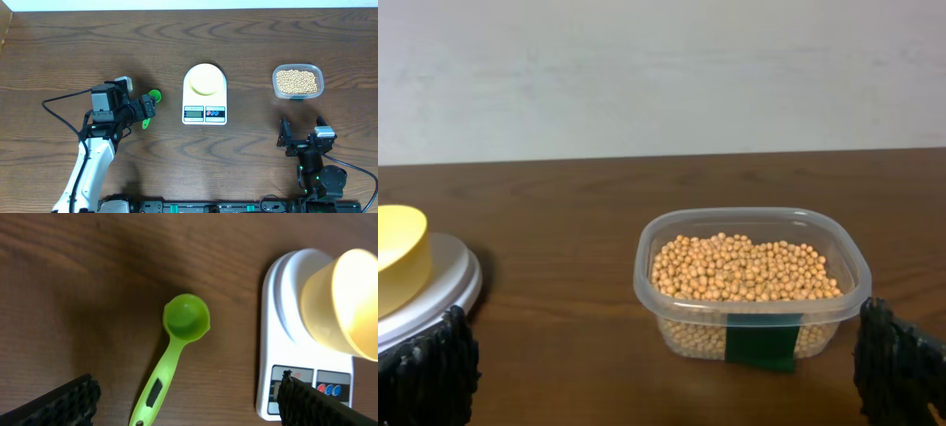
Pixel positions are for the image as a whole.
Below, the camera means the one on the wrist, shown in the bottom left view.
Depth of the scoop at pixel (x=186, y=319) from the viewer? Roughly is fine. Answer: 20 cm
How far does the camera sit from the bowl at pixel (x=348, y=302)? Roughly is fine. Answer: 25 cm
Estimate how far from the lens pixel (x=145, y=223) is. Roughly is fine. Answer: 21 cm
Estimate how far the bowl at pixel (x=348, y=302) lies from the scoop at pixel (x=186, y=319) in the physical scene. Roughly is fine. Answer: 22 cm
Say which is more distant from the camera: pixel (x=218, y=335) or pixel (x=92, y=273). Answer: Pixel (x=218, y=335)
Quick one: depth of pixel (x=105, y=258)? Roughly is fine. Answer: 19 cm
